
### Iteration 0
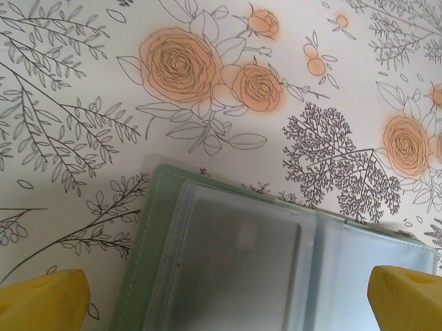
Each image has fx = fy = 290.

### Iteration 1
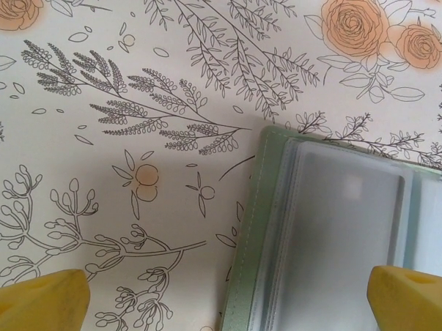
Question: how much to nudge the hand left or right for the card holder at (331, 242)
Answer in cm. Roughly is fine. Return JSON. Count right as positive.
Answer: {"right_cm": 5}

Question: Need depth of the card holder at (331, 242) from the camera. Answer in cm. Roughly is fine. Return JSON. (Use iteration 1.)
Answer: {"value_cm": 13}

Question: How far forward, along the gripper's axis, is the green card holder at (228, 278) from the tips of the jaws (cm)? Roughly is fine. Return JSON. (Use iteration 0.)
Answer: {"value_cm": 2}

